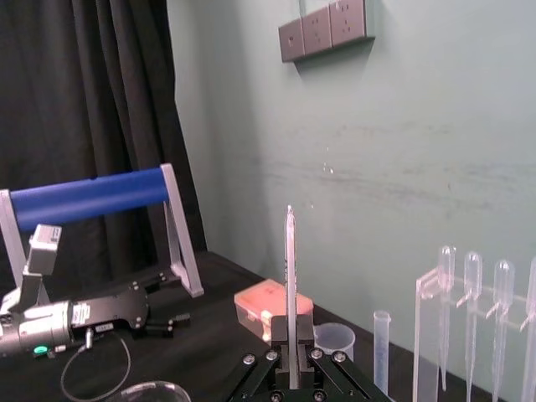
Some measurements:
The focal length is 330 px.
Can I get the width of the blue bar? My estimate is 2.8in.
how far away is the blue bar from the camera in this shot Approximately 23.0in.
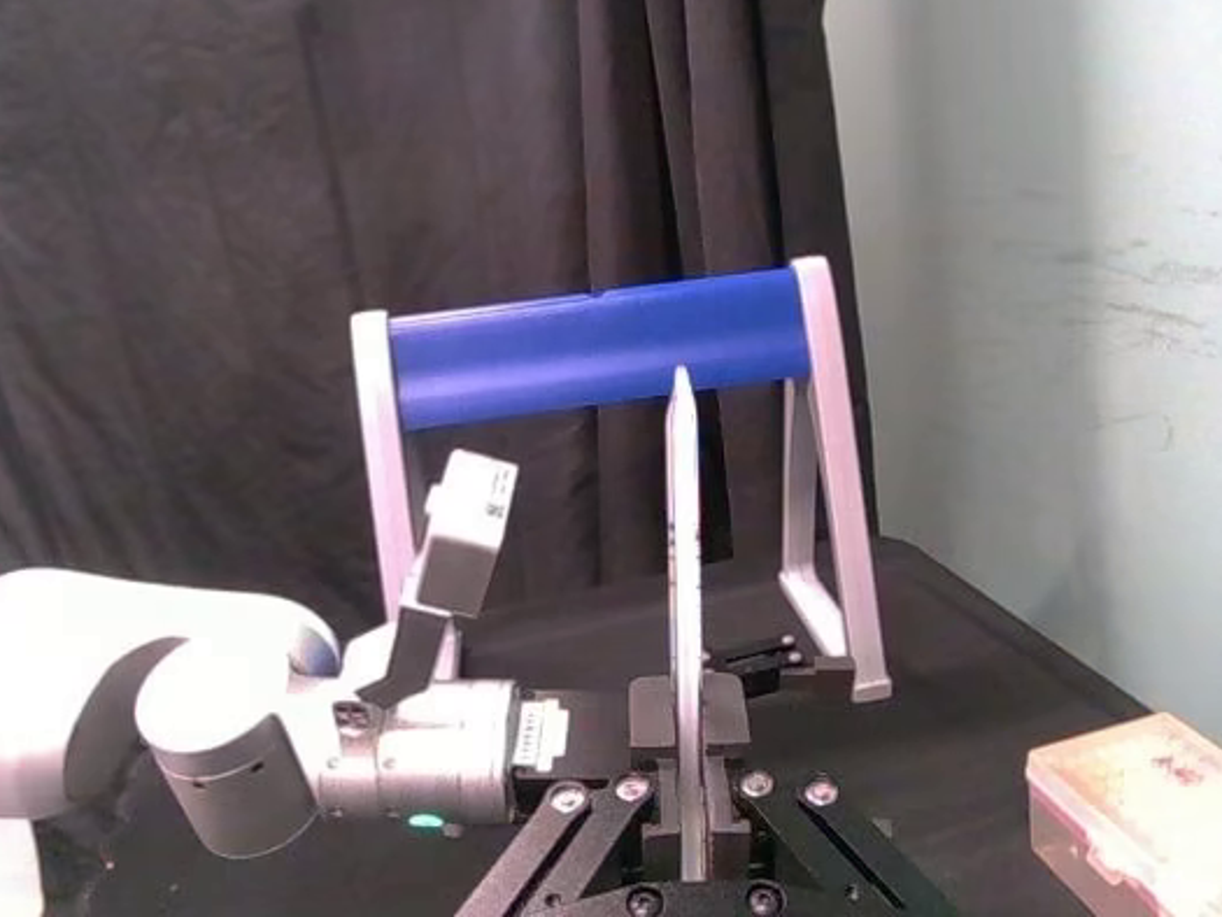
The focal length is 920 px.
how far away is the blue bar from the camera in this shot Approximately 22.4in.
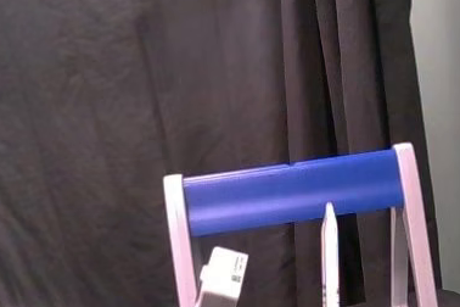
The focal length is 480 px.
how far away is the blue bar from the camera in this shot Approximately 22.4in.
